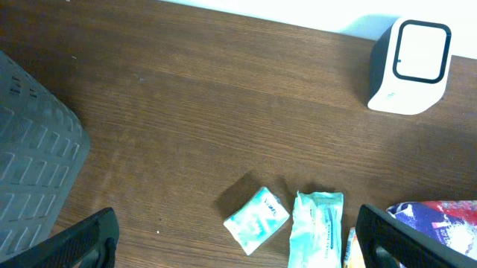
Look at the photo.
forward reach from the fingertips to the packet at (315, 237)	14.4 cm
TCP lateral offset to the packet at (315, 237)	Right by 9.7 cm
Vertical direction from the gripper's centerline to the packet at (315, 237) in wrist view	Down
